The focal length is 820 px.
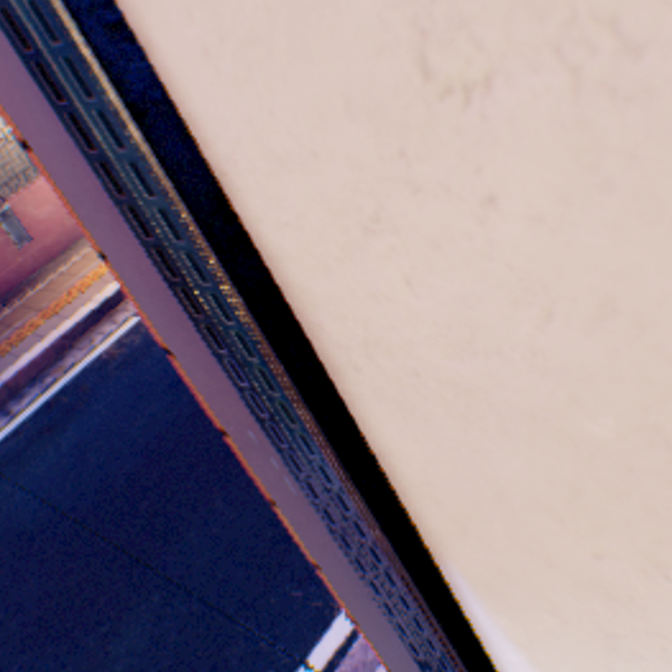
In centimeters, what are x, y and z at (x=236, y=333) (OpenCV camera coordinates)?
(-12, -1, 103)

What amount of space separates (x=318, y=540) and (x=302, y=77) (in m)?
1.06

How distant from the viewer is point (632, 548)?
2.91ft

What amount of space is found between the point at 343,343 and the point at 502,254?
1.10ft

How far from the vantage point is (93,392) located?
28.6 feet

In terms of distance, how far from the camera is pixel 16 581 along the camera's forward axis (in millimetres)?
6798

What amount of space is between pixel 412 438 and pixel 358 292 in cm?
25

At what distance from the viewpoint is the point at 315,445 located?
3.65 ft

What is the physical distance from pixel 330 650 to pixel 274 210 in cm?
453

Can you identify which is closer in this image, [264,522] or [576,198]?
[576,198]

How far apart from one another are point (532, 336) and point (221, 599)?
5308 mm

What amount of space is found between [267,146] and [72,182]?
0.46m

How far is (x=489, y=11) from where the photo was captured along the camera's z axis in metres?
0.54

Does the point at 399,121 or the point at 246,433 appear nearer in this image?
the point at 399,121

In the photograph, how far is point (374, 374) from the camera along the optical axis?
100cm

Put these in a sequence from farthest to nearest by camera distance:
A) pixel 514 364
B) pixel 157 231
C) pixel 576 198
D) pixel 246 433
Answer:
pixel 246 433 → pixel 157 231 → pixel 514 364 → pixel 576 198

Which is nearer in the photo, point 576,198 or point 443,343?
point 576,198

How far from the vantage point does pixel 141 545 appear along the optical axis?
21.2 ft

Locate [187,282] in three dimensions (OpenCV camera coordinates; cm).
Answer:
(-18, -7, 102)

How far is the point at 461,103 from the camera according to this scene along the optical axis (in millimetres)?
609

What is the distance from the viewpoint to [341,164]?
0.76 meters

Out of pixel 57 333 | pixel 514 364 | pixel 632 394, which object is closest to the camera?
pixel 632 394

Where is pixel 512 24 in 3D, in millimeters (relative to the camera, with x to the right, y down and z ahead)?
(119, -210, 531)
